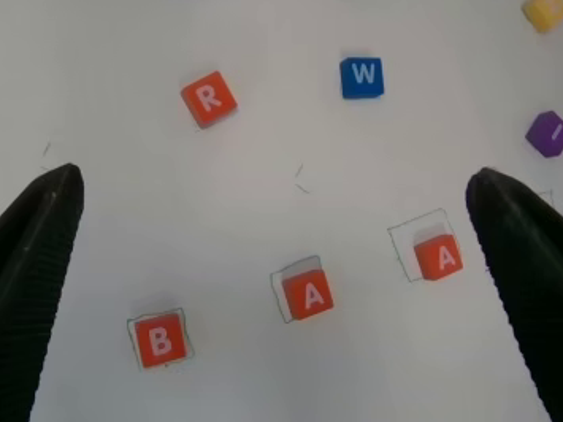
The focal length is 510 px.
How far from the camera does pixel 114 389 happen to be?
0.341 m

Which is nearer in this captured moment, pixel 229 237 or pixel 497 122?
pixel 229 237

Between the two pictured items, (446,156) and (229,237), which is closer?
(229,237)

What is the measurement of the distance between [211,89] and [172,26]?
0.059 m

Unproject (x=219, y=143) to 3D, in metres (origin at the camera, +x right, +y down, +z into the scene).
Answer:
(-0.047, -0.050, 0.378)

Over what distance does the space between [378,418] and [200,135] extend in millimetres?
259

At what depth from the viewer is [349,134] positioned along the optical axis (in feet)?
1.371

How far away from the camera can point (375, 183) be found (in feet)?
1.390

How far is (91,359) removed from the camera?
1.105 ft

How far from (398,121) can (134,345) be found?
0.274 m

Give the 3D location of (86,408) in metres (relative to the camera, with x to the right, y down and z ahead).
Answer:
(-0.131, 0.133, 0.334)

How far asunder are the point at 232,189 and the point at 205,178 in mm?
22

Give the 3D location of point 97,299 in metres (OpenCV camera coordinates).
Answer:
(-0.126, 0.060, 0.340)

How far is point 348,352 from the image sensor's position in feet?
1.333

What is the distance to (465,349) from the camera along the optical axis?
0.446 meters

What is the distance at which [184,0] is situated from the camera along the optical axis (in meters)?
0.374

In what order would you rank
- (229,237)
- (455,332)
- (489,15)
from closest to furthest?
(229,237) < (455,332) < (489,15)

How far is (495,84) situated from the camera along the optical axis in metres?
0.474

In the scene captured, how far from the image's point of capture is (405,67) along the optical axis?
44.0 centimetres

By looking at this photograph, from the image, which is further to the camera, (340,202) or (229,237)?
(340,202)

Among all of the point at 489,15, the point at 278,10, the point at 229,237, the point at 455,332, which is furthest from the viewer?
the point at 489,15

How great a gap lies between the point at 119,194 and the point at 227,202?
3.09 inches

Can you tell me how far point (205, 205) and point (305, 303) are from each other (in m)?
0.102
